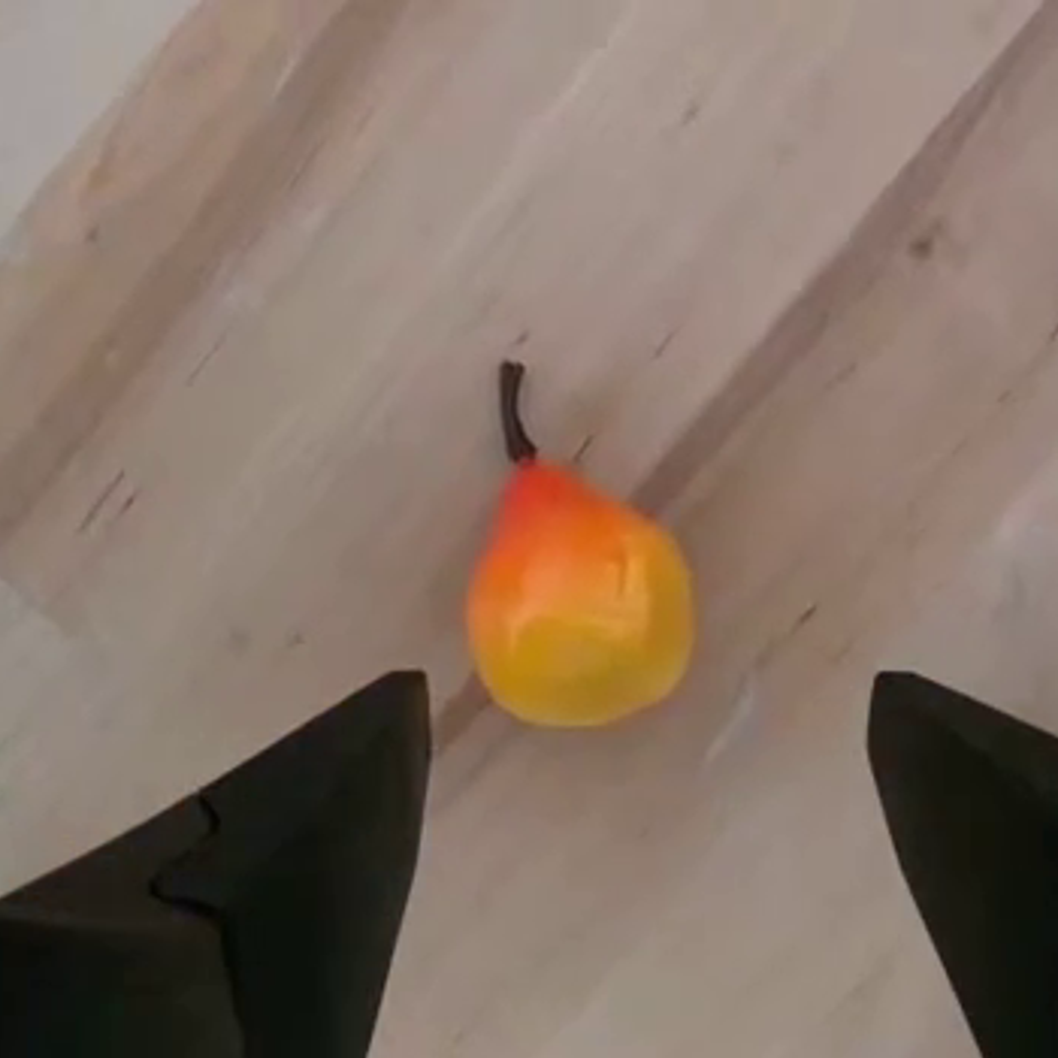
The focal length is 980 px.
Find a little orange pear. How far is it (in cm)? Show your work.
Pixel: (575, 600)
Edges: (484, 536), (687, 566)
Size in pixels = sqrt((687 - 484)^2 + (566 - 536)^2) = 205 px
True size ≈ 2.7 cm
Depth = focal length * true size / size in pixels = 980 * 2.7 / 205 = 12.9 cm
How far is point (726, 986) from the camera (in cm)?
15.5
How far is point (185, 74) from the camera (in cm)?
13.9
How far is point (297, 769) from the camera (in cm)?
7.9
